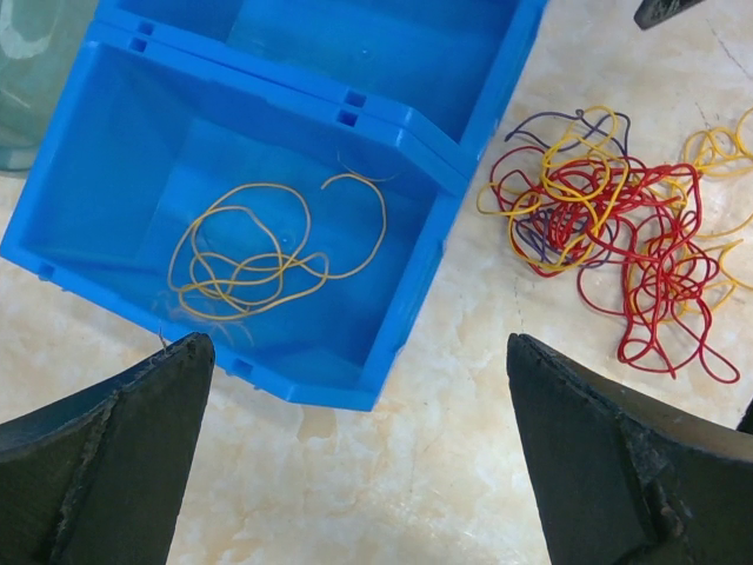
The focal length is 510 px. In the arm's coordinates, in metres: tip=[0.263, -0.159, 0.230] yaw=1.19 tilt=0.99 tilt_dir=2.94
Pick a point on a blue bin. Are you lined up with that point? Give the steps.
Blue bin: at (174, 128)
Going straight down, the gripper lands at: (439, 338)
Gap right in the image ≈ -0.191 m
Gap up in the image ≈ 0.157 m
Image right, in the arm's axes = (cos(yaw), sin(yaw)) = (cos(1.19), sin(1.19)) = (0.372, 0.928)
Image up, in the arm's axes = (-sin(yaw), cos(yaw)) = (-0.928, 0.372)
Move = gap right × image right + gap up × image up = -0.191 × (0.372, 0.928) + 0.157 × (-0.928, 0.372) = (-0.217, -0.119) m
Target = tip + move = (0.263, -0.159) + (-0.217, -0.119) = (0.046, -0.278) m
Distance to move = √((-0.217)² + (-0.119)²) = 0.247 m
Lined up (within 0.02 m)? 0.247 ≥ 0.02, so no
